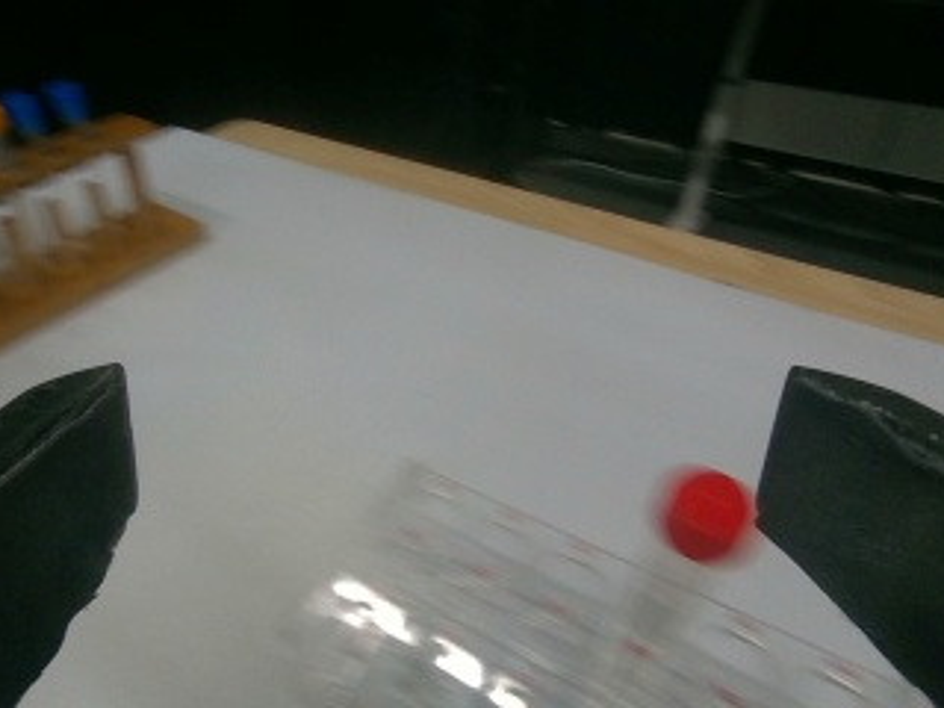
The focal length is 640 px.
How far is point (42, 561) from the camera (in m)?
0.066
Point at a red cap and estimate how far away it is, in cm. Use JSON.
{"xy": [709, 511], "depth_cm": 14.6}
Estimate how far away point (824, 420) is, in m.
0.075
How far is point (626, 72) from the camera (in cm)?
204.2
